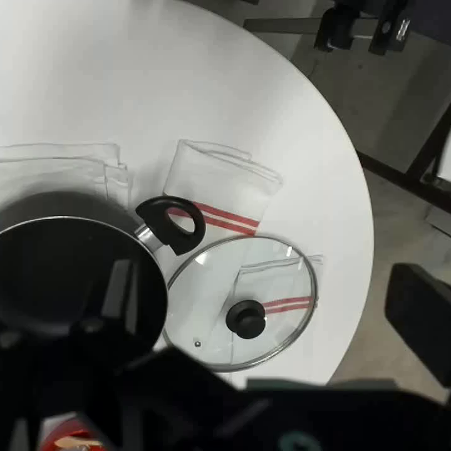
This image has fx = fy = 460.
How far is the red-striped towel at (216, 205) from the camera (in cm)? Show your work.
Real size ≈ 14.5 cm
Edge pixels: (202, 248), (235, 149)
Apparent size = √((235 - 202)² + (248 - 149)²) = 104 px
Distance = focal length · real size / apparent size = 460 · 14.5 / 104 = 64.1 cm
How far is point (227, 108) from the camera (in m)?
0.57
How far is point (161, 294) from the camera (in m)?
0.55
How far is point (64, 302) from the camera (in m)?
0.63
